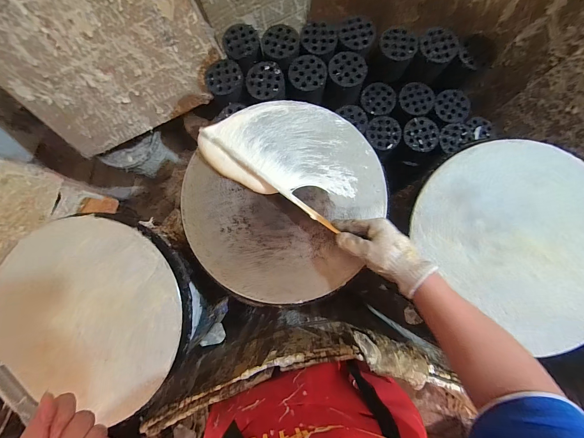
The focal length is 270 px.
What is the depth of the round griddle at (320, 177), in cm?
50.3
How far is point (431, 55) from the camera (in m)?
0.682
